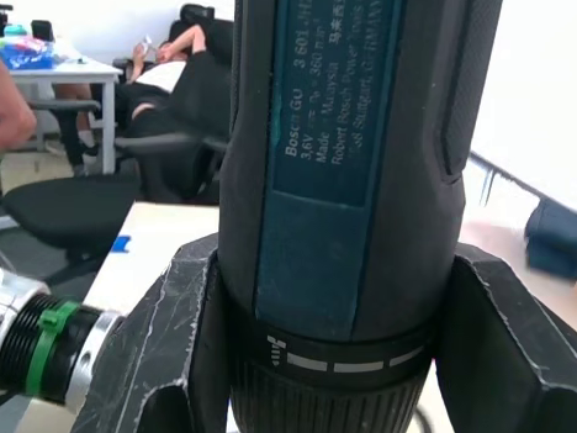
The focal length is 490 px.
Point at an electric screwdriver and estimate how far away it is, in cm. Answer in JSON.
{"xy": [369, 0], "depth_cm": 5.6}
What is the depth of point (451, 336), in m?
0.079
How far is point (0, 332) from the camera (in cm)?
25.4
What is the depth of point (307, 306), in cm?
6.8
